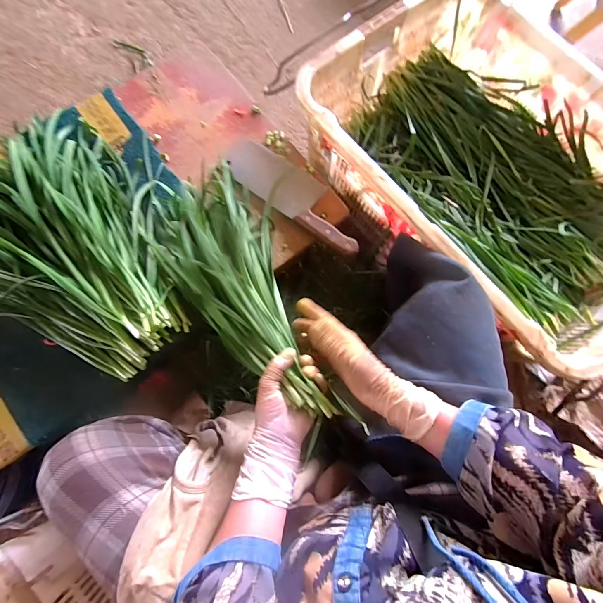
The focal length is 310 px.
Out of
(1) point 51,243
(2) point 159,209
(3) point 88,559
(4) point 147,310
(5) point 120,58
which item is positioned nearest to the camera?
(3) point 88,559

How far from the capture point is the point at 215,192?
1.850 ft

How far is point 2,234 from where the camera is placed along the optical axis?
493 millimetres

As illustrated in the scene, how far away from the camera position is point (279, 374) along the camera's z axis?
37.4cm

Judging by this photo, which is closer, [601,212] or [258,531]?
[258,531]

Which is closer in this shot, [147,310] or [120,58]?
[147,310]

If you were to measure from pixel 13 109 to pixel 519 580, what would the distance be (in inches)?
61.90

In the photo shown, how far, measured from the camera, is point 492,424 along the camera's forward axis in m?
0.302

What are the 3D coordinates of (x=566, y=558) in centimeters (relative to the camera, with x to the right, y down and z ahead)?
(21.3, 20.6, 25.2)

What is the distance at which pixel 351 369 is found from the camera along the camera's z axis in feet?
1.119

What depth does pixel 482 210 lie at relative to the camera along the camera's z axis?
2.072 ft

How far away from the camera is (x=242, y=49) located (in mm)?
1081

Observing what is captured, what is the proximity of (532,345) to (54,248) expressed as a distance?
2.397 ft

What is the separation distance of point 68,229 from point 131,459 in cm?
35.4

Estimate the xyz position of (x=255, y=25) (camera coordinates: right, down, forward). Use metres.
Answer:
(-0.165, -0.987, 1.121)

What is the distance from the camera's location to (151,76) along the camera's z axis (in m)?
0.636

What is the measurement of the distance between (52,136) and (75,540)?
63.8cm

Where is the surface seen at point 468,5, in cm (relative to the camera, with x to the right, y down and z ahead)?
(36.2, -63.9, 67.7)

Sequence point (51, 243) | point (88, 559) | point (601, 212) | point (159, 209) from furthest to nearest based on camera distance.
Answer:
point (601, 212)
point (159, 209)
point (51, 243)
point (88, 559)

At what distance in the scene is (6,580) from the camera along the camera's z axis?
0.387 m

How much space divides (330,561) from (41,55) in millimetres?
1641

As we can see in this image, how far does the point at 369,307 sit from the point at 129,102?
0.698 metres

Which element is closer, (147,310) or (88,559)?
(88,559)
